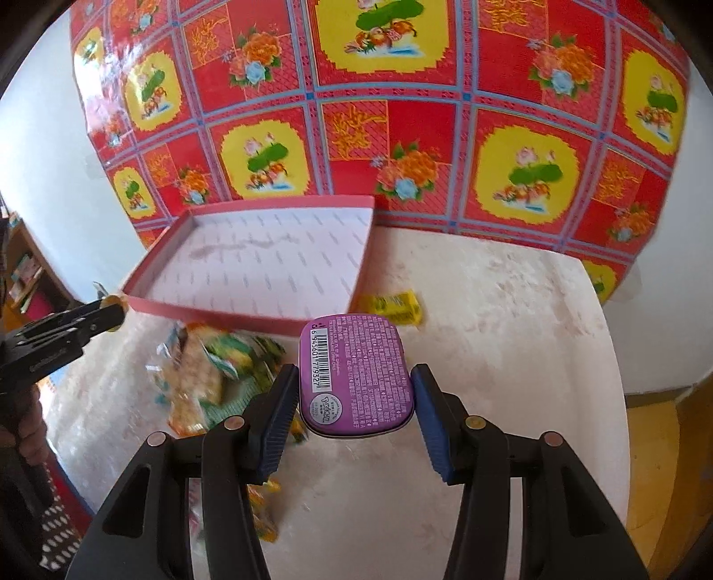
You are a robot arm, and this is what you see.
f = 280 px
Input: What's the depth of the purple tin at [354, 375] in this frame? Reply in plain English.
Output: The purple tin at [354, 375] is at a depth of 108 mm.
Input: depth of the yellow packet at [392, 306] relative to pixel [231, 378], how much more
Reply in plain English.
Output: The camera's distance to the yellow packet at [392, 306] is greater than its distance to pixel [231, 378] by 54 mm.
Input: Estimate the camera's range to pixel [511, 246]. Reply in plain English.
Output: Pixel [511, 246] appears at a camera distance of 273 mm.
